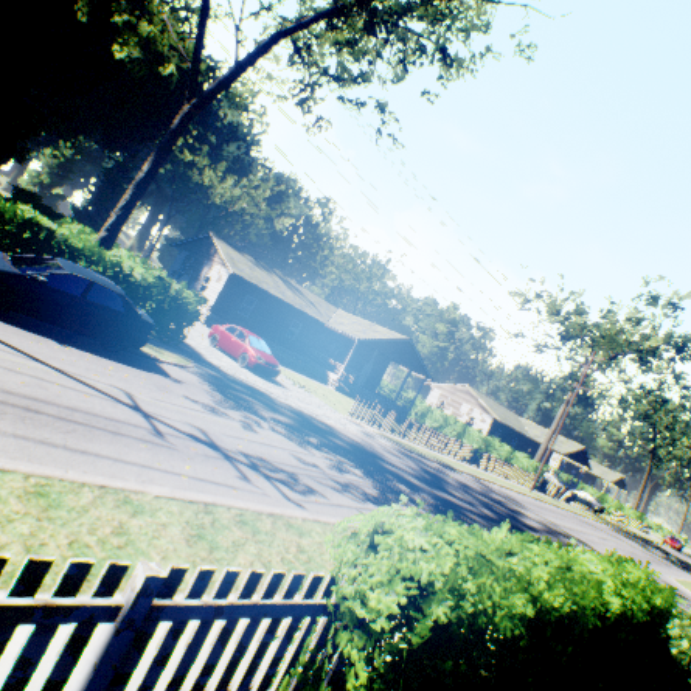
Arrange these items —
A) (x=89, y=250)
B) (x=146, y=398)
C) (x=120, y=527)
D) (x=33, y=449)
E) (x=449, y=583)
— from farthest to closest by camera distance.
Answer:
(x=89, y=250) → (x=146, y=398) → (x=33, y=449) → (x=120, y=527) → (x=449, y=583)

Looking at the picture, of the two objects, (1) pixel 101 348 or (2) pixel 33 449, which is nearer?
(2) pixel 33 449

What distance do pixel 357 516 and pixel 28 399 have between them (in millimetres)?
6094

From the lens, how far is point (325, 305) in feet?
158

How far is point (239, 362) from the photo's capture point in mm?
24760

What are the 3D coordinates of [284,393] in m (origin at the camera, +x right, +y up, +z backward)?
(-2.71, -2.14, -23.11)

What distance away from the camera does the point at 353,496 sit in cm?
1190

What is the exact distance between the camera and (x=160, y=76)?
160 feet

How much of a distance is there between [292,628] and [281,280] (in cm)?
4112

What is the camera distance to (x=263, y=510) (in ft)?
26.2

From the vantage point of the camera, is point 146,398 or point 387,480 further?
point 387,480

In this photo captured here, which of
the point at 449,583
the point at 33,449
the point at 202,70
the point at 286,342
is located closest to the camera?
the point at 449,583

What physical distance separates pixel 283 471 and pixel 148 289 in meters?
10.4

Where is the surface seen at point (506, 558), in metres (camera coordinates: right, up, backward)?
(1.77, -2.30, -5.49)

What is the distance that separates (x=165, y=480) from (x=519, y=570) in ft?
16.5

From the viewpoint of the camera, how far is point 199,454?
9389 millimetres

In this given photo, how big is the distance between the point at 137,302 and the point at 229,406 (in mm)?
6505

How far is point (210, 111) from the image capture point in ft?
209

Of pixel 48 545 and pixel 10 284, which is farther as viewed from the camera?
pixel 10 284

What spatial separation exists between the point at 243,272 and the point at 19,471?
32.6 metres

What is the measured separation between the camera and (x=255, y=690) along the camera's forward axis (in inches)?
148

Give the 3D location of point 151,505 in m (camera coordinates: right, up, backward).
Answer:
(-2.36, -1.94, -6.36)

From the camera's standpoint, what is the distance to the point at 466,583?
13.0 ft
